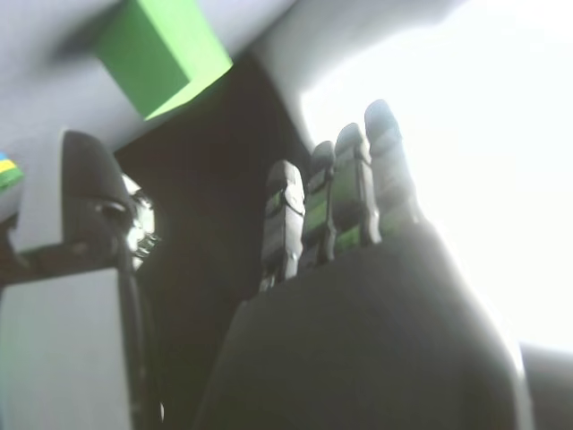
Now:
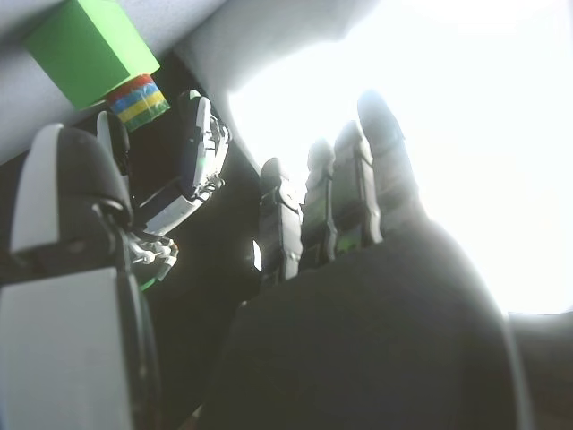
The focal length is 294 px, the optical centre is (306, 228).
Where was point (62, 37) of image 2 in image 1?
[126, 40]
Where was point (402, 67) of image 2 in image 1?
[514, 56]
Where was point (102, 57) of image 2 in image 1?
[164, 60]
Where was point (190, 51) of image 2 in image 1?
[266, 50]
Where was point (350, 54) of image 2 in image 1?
[446, 42]
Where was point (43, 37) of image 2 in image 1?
[109, 41]
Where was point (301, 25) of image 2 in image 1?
[387, 12]
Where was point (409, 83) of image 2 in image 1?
[523, 75]
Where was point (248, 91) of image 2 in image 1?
[323, 91]
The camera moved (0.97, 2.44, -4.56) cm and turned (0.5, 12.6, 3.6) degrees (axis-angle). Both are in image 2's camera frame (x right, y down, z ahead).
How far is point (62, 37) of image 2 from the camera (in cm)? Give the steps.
Same point in image 1: (126, 40)
Lens distortion: too large to triangulate
Depth ≈ 21.7 cm
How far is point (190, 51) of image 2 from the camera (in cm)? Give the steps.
Same point in image 1: (266, 50)
Lens distortion: small
Without the rotation = (266, 50) rotated by (-0.5, -12.6, -3.6) degrees = (185, 48)
Disparity in x = 185 - 190 = -5 px, too small to triangulate
Depth ≈ 54.5 cm
